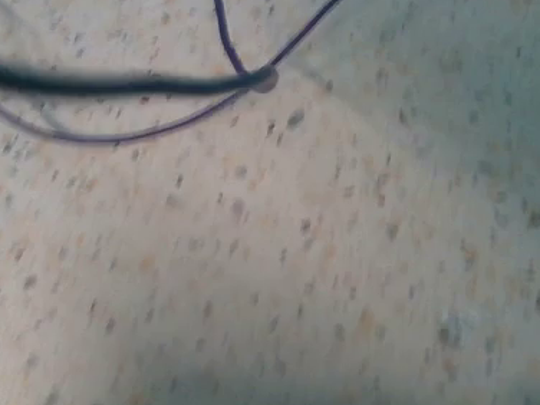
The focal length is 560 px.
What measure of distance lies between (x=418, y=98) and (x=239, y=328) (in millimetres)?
73

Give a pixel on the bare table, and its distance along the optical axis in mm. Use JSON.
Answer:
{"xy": [362, 264], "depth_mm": 129}

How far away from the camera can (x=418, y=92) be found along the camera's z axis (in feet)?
0.480

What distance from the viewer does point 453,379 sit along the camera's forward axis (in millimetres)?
117

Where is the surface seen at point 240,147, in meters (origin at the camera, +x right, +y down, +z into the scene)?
(-0.008, -0.014, 0.145)

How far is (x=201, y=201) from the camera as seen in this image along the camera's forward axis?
139 millimetres

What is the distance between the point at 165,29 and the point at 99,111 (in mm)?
31

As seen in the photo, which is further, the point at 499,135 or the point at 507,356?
the point at 499,135

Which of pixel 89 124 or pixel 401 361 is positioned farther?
pixel 89 124

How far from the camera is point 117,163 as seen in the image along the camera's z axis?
14.6cm

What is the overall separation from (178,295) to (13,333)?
4.1 centimetres

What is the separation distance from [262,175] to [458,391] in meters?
0.067

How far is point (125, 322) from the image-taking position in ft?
0.420

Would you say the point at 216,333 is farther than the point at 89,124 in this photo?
No

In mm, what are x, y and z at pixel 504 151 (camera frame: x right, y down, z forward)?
(56, -12, 137)

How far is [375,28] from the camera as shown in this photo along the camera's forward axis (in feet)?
0.511

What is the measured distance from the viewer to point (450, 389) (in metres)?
0.116

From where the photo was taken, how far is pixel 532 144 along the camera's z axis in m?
0.138
